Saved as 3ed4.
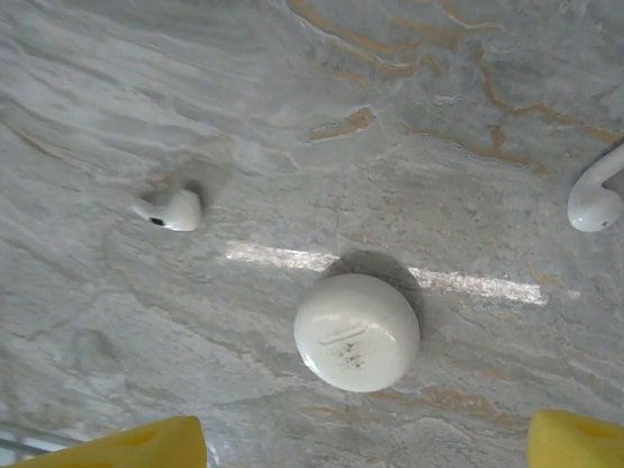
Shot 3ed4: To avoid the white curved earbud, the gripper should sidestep right.
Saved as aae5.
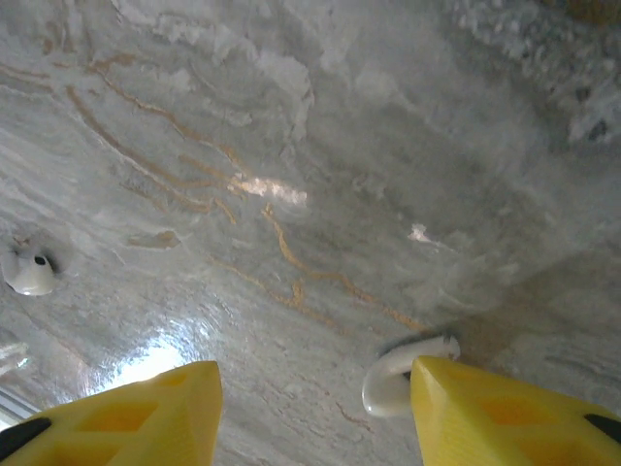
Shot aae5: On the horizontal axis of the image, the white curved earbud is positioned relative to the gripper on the left.
